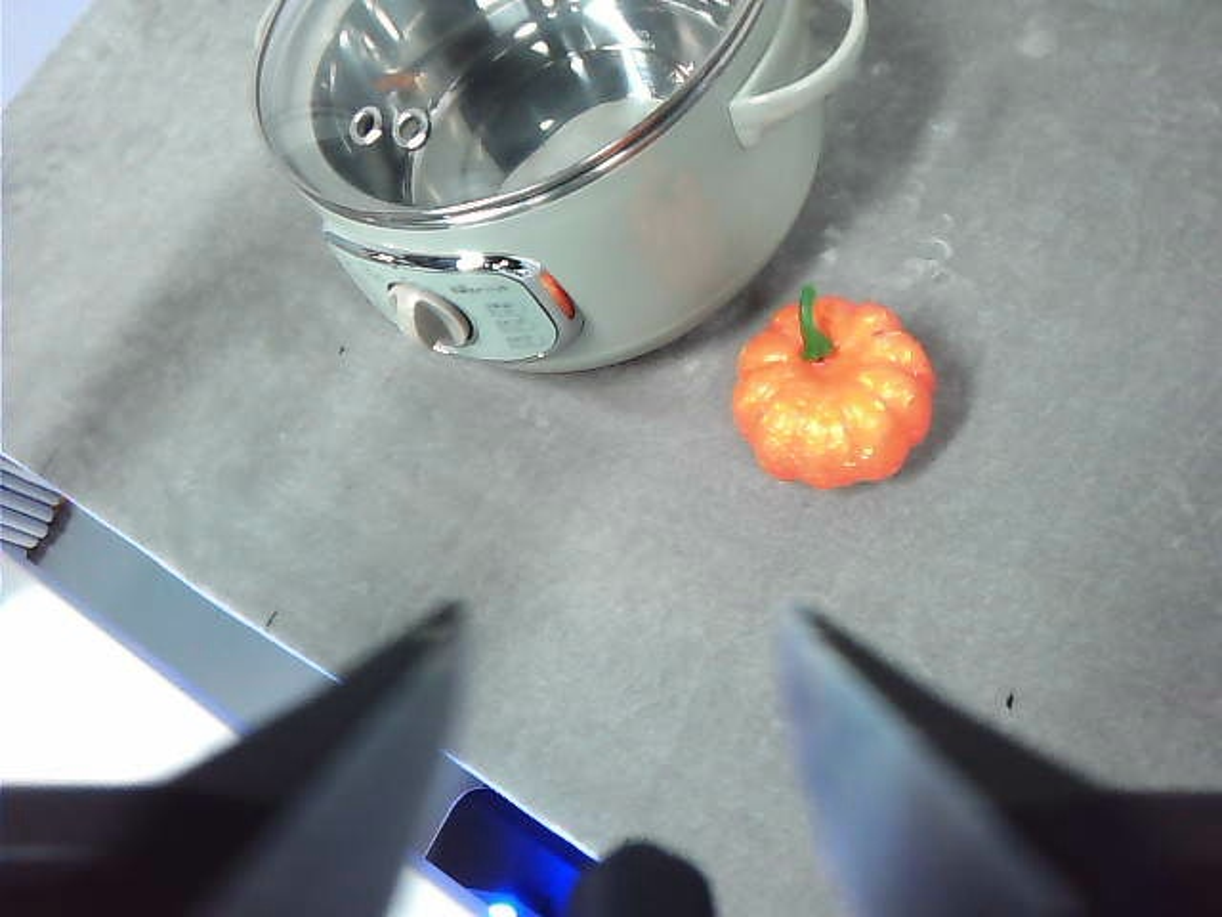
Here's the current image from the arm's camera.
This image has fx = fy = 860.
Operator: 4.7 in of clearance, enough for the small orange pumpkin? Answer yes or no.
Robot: yes
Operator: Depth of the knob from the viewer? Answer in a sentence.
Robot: The camera depth at the knob is 14.7 in.
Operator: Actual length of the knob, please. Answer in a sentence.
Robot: Taking its longest dimension, the knob measures about 1.5 in.
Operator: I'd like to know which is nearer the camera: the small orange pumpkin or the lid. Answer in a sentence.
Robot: Between the small orange pumpkin and the lid, the lens is nearest to the small orange pumpkin.
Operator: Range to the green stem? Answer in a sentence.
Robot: The camera depth at the green stem is 13.7 in.
